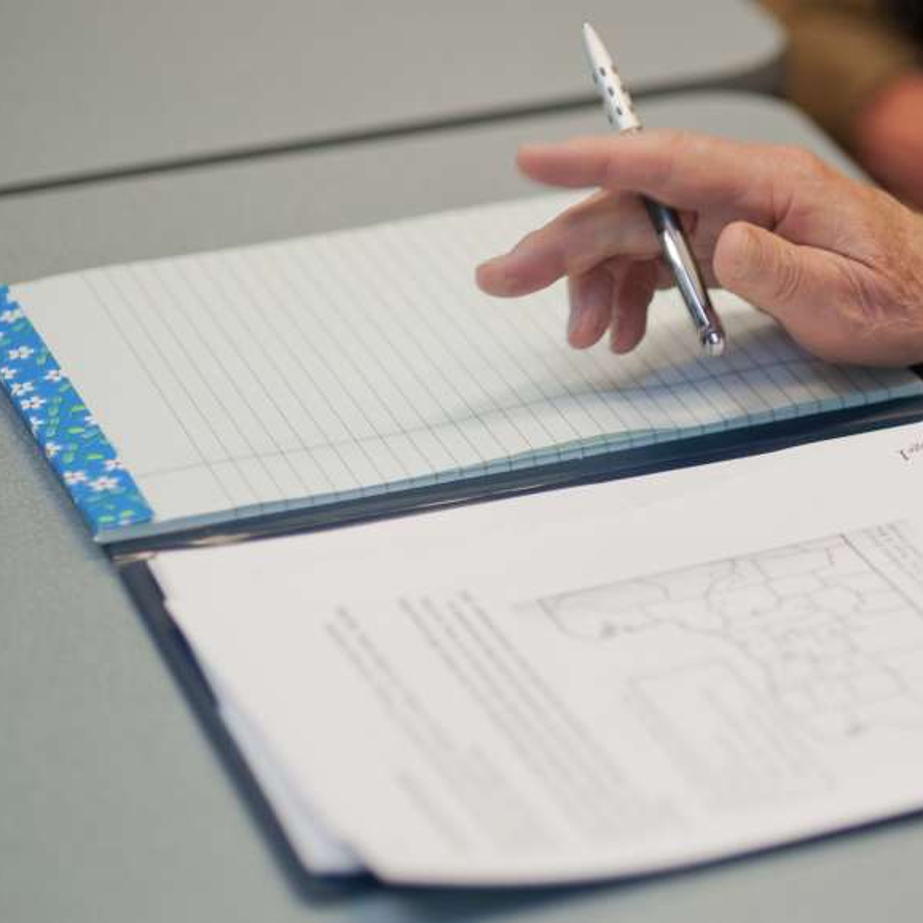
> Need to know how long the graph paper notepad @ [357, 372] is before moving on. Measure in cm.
27.8 cm.
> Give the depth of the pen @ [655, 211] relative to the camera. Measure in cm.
81.7 cm.
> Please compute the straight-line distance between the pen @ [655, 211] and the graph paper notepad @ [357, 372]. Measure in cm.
10.5 cm.
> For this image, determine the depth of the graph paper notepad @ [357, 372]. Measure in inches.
31.8 in.
